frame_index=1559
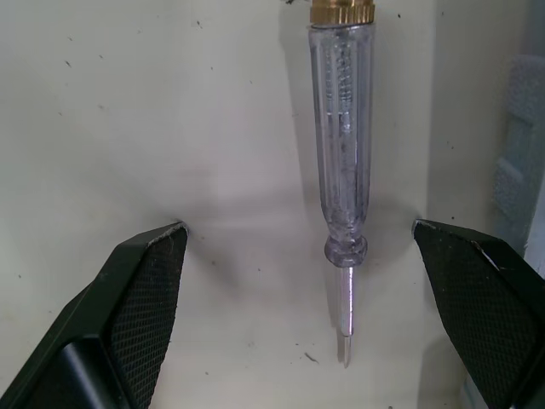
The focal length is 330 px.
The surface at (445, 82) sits 7.8 centimeters from the camera.
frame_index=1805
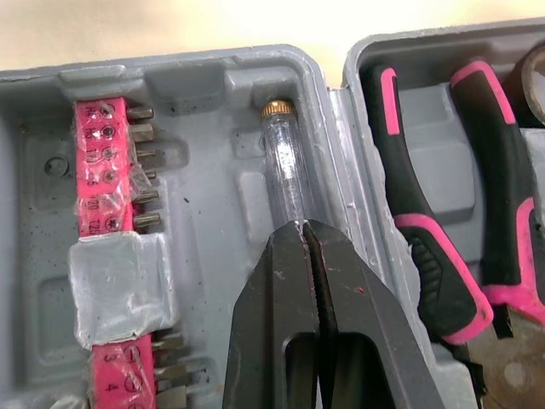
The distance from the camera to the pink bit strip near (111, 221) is 10.2 centimeters.
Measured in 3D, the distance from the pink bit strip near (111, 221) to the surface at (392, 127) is 9.7 centimeters.
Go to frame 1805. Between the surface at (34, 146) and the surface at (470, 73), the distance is 16.2 centimeters.
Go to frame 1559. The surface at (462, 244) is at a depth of 7.5 centimeters.
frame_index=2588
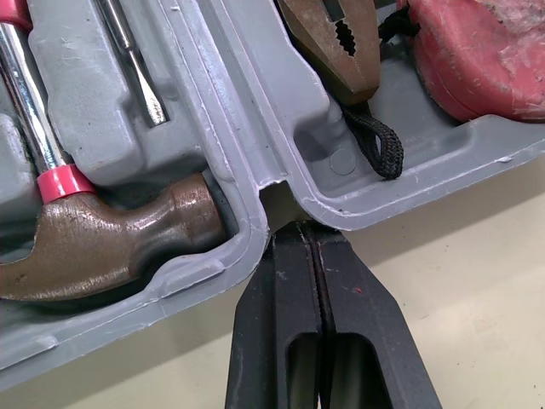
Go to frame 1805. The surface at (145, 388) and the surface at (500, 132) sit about 14.5 centimeters from each other.
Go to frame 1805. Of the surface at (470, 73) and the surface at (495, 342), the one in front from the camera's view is the surface at (495, 342).
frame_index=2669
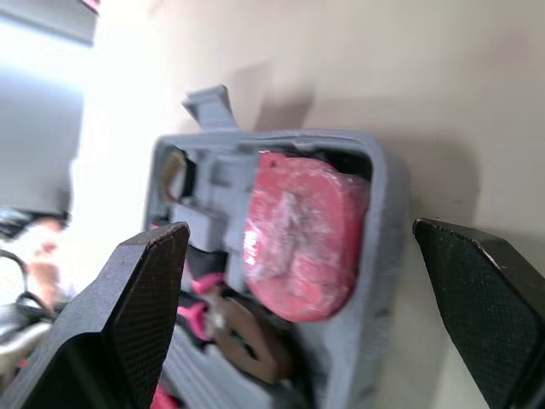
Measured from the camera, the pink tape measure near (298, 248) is 11.1 centimeters away.
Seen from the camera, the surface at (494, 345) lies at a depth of 6.6 centimeters.
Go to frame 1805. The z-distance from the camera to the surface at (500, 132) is 11.9 centimeters.
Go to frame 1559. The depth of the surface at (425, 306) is 11.4 centimeters.
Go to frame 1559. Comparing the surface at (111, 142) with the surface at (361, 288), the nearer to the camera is the surface at (111, 142).
